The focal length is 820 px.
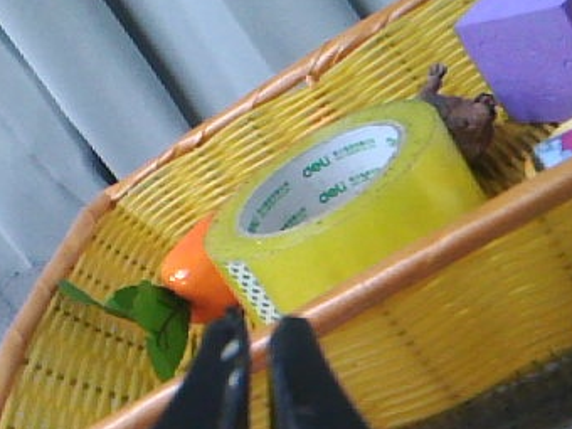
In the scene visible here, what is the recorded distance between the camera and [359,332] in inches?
8.54

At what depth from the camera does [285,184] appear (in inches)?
14.83

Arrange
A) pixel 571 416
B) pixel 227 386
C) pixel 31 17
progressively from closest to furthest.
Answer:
pixel 227 386 → pixel 571 416 → pixel 31 17

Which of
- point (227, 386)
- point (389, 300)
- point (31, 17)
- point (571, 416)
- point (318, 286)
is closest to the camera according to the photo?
point (227, 386)

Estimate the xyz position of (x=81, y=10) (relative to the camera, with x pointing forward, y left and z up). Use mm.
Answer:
(608, 155, 154)

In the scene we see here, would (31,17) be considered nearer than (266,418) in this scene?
No

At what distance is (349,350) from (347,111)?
257 millimetres

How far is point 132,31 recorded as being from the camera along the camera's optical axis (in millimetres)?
640

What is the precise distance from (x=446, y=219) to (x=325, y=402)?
0.220 meters

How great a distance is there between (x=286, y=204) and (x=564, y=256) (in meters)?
0.177

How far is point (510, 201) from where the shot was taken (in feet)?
0.642

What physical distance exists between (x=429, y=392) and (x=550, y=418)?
34 mm

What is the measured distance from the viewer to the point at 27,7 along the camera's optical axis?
1.965 ft

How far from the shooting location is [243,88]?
641mm

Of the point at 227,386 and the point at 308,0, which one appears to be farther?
the point at 308,0

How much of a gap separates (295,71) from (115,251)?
0.143 meters

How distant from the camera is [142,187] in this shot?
49.1cm

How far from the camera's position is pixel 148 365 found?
382mm

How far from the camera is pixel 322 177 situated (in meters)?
0.381

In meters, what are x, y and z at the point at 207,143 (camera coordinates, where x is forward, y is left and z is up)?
(0.481, 0.046, 0.042)

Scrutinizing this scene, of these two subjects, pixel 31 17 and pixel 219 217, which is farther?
pixel 31 17

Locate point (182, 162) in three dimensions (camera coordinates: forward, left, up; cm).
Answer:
(48.6, 6.2, 3.1)

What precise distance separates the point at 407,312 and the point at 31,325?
201mm
